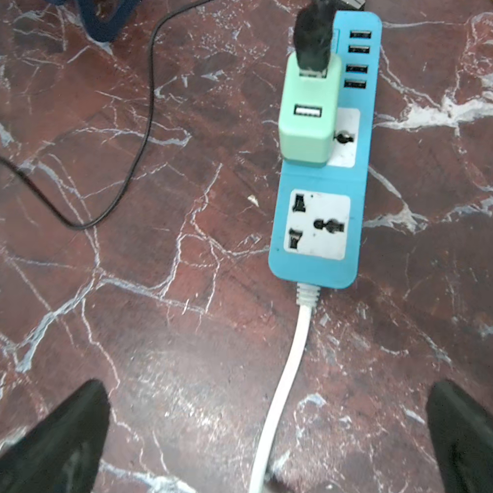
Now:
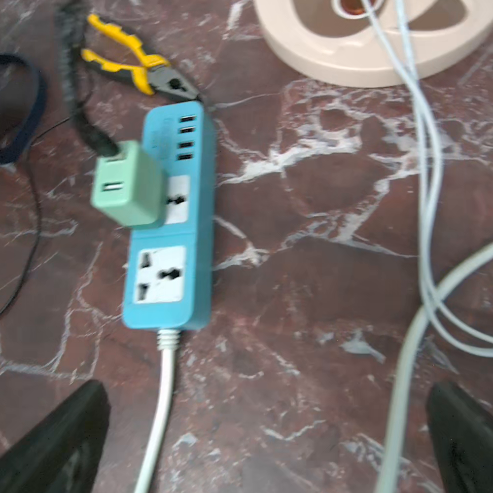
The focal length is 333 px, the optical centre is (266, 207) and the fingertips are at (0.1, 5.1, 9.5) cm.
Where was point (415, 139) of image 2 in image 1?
out of view
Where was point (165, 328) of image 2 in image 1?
[309, 284]
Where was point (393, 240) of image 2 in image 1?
out of view
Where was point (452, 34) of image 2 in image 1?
out of view
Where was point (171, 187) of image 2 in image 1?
[335, 119]
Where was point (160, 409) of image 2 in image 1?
[290, 365]
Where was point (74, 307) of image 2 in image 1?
[187, 231]
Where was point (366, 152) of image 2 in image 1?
out of view
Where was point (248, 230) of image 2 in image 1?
[405, 189]
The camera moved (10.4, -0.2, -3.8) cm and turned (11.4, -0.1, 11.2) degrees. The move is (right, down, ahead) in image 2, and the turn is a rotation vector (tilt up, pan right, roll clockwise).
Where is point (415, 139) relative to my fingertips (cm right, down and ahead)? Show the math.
Match in image 1: out of view, so can't triangulate
Depth ≈ 24.8 cm
Right of the camera ≈ 11.2 cm
Down from the camera ≈ -4.7 cm
From the fingertips = (right, down, depth) - fingertips = (11.2, -4.7, 24.8) - (0.1, 5.1, 9.5) = (11.1, -9.8, 15.3) cm
Would the fingertips close on that exact spot? no
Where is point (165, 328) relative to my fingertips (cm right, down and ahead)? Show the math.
Match in image 1: (309, 284)
Lens distortion: small
Corrected for the turn = (309, 284) rotated by (-11.4, 0.1, -11.2) degrees = (334, 347)
Shift in x = 334 - 165 = 169 px
Pixels from centre = 334 - 266 = 68 px
Depth = (focal length · move right - pixels from centre · move ahead) / shift = (333 · 10.4 - 68 · (-3.8)) / 169 = (3463.2 - (-258.4)) / 169 = 3721.6 / 169 = 22.0 cm
Right of the camera ≈ -6.6 cm
Down from the camera ≈ 7.5 cm
From the fingertips = (right, down, depth) - fingertips = (-6.6, 7.5, 22.0) - (0.1, 5.1, 9.5) = (-6.7, 2.4, 12.5) cm
Would the fingertips close on that exact spot? no
